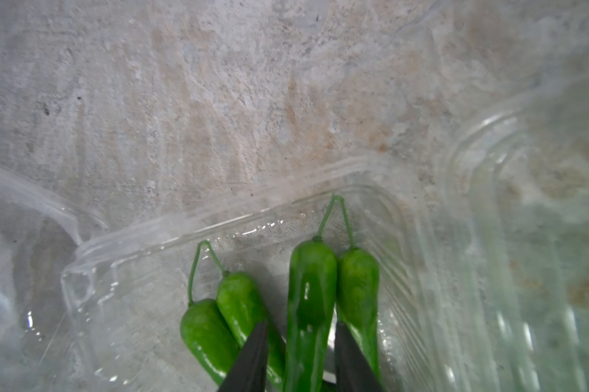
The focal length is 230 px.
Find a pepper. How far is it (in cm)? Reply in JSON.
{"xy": [313, 262], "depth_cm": 10.5}
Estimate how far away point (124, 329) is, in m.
0.158
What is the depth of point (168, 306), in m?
0.151
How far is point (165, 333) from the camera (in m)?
0.153
